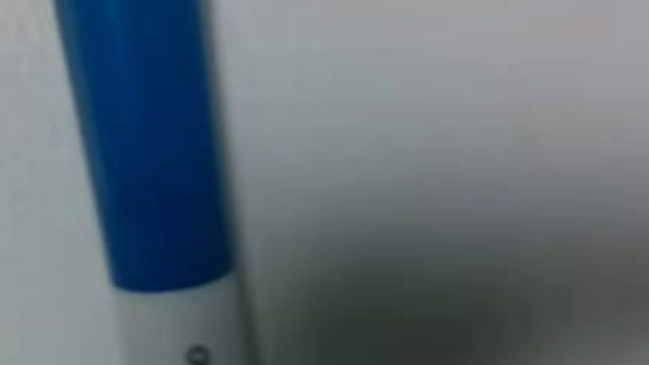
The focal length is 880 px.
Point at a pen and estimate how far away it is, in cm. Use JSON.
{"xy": [128, 10], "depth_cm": 8.6}
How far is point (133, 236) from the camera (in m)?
0.10
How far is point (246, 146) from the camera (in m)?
0.10
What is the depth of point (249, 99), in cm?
10.3
